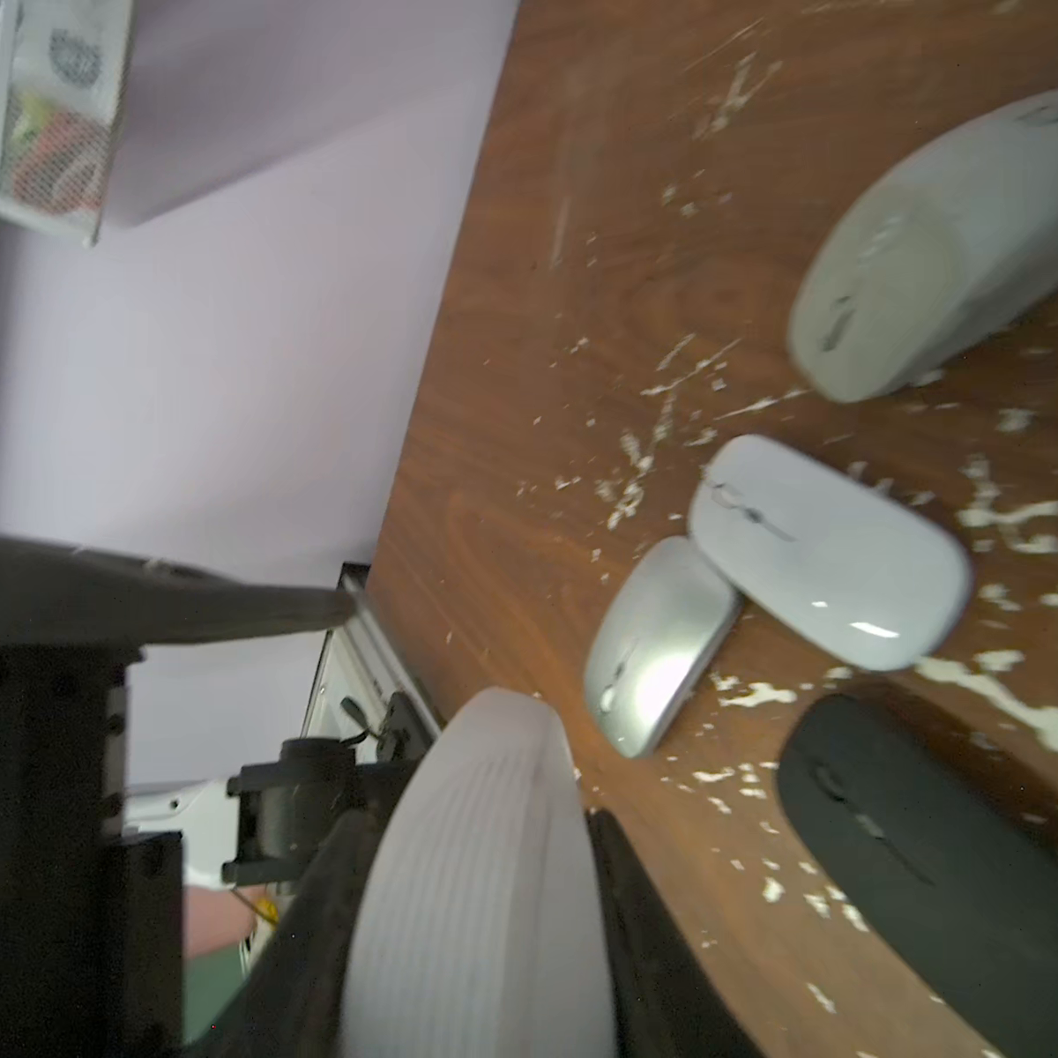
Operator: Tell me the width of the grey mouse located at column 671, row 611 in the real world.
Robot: It measures about 5.4 cm.
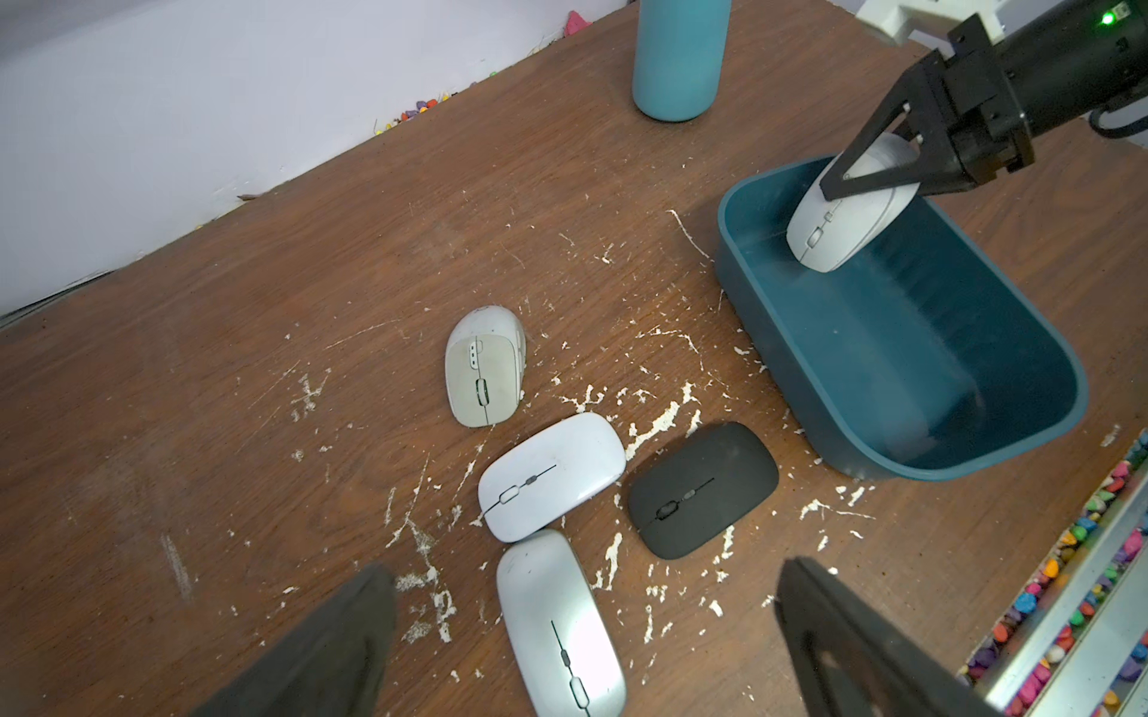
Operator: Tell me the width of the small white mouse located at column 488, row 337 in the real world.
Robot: It measures about 6.3 cm.
